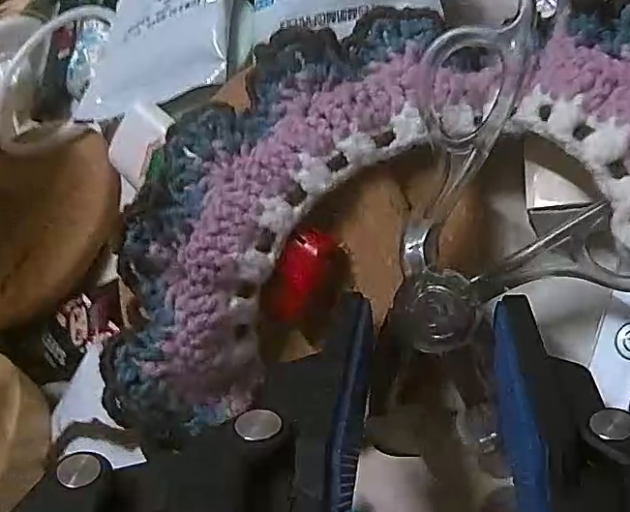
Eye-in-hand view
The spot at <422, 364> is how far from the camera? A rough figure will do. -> 13 centimetres
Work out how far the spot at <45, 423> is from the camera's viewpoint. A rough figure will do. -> 18 centimetres
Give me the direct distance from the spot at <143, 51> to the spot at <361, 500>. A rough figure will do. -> 16 centimetres
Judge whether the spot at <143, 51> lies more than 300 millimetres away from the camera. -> no
